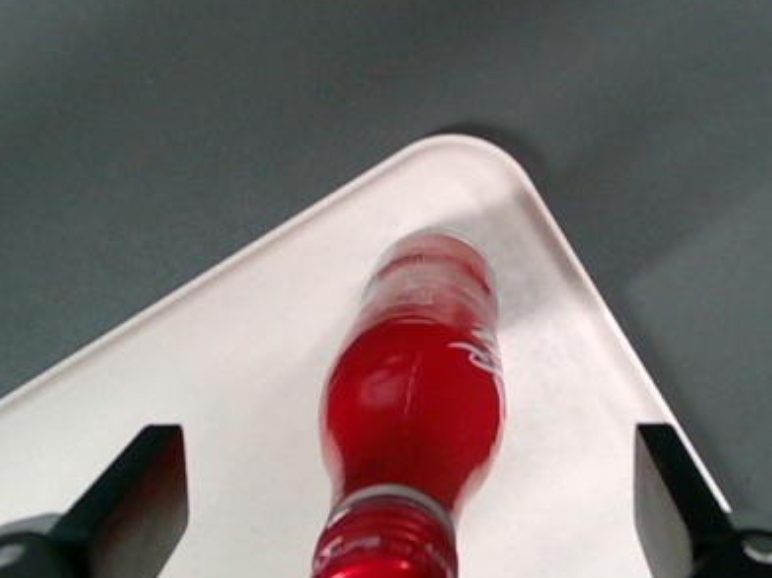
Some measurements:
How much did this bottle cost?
I can't tell its price from the photo.

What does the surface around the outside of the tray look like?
plain dark grey

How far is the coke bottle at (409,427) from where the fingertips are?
Around 0.9 inches.

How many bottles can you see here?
just one

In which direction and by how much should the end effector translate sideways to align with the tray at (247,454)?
Left: 3.1 inches.

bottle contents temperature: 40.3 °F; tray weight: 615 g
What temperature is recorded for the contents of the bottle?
40.3 °F

